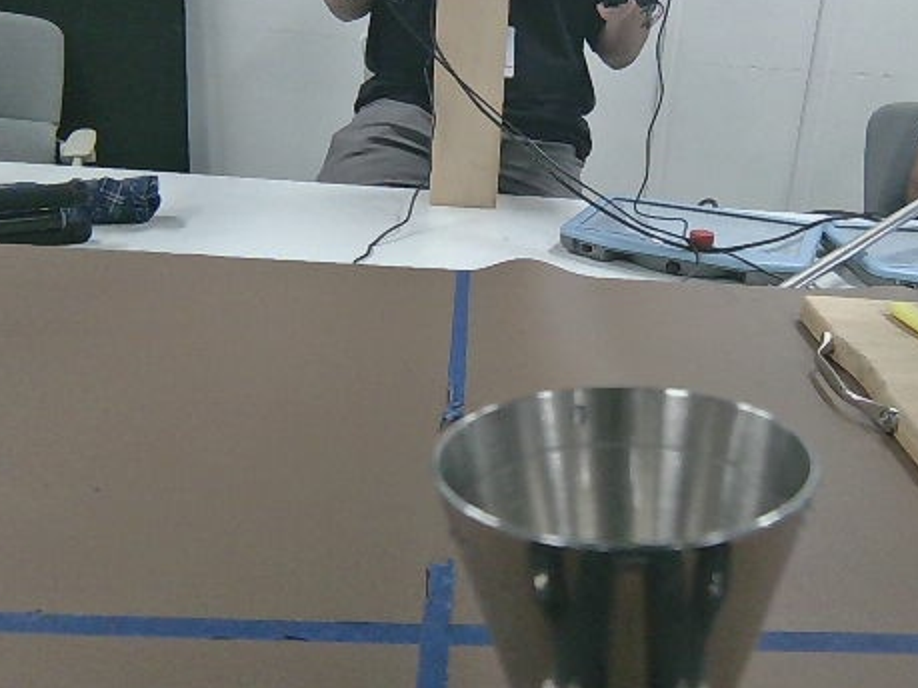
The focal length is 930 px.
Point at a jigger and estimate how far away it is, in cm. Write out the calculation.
Position in the image: (635, 627)
Opposite edges: (469, 572), (779, 572)
Span in the image = 779 - 469 = 310 px
True span ≈ 6.1 cm
Distance = focal length * true span / span in the image = 930 * 6.1 / 310 = 18.3 cm
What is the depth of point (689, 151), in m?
2.614
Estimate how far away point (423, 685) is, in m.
0.297
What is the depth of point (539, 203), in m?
1.354
